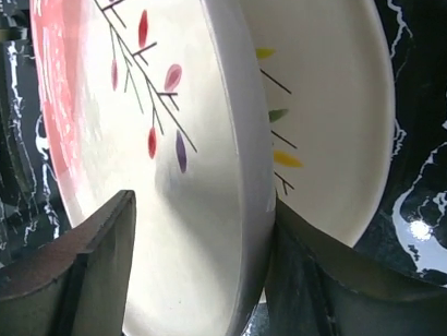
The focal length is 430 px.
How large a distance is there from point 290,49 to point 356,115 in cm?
3.5

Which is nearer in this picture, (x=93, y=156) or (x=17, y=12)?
(x=93, y=156)

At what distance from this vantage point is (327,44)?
0.499ft

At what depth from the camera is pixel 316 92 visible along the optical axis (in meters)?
0.161

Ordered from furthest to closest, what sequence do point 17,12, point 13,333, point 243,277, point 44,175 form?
point 44,175 → point 17,12 → point 243,277 → point 13,333

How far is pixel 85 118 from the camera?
0.705 ft

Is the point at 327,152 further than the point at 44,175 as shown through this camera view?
No

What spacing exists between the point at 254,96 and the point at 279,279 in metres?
0.045

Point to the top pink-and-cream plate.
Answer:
(163, 42)

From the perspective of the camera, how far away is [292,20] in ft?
0.516

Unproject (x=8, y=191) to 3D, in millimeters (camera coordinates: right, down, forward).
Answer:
(-197, 22, 381)

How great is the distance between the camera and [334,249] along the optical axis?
93mm

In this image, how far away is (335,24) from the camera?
14.8 cm

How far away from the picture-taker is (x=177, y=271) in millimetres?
165

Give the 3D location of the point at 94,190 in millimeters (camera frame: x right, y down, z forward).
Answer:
(-71, 12, 231)

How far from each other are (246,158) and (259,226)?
19 millimetres

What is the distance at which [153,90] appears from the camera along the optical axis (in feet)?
0.502

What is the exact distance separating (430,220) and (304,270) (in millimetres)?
100
